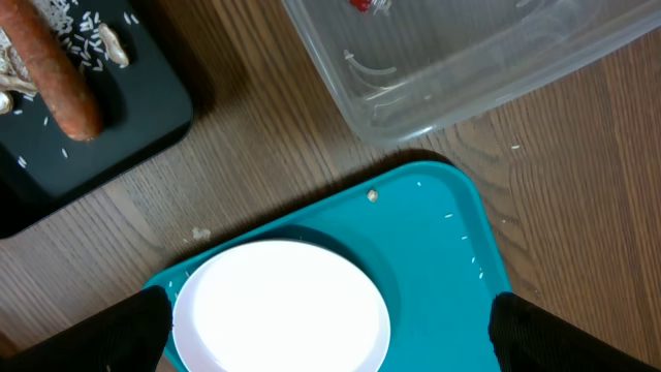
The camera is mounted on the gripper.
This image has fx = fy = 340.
What's the fingertip-to-target distance if the target is the black tray at (140, 93)?
[A] 14.1 cm
[B] 35.3 cm
[C] 56.0 cm
[D] 22.3 cm
=> D
how do i move the hand so it points straight at the orange sausage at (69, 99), left/right and up/down
[A] 17.1 cm right, then 2.8 cm down
[B] 17.1 cm left, then 2.8 cm up
[C] 17.1 cm right, then 2.8 cm up
[D] 17.1 cm left, then 2.8 cm down
=> B
Give me the side offset to the teal tray at (414, 237), measured from the fingertips.
[A] 7.0 cm left
[B] 7.0 cm right
=> B
With 7.3 cm more along my pointing direction, would I still be short of the teal tray at (414, 237)?
[A] Yes
[B] No
=> A
